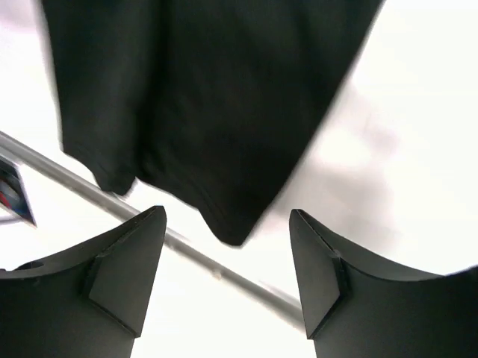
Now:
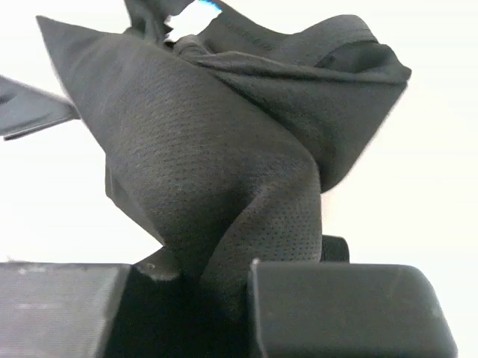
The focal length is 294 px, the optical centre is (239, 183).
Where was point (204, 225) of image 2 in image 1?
moved
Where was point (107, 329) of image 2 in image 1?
on the gripper
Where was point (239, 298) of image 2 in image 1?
on the gripper
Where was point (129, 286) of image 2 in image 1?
on the gripper
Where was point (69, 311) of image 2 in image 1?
on the gripper
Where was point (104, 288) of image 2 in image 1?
on the gripper
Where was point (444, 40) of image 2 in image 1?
out of view
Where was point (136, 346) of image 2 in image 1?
on the gripper
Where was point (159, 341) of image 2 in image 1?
on the gripper
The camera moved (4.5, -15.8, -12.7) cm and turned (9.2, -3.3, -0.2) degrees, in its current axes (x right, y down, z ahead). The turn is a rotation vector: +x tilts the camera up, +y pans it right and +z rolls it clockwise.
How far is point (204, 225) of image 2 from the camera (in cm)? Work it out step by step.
Match in image 1: it moved, so can't triangulate
Depth by eye ≈ 10.0 cm
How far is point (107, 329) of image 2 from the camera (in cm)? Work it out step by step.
Match in image 1: it moves with the camera, so can't triangulate
Depth by eye ≈ 3.0 cm
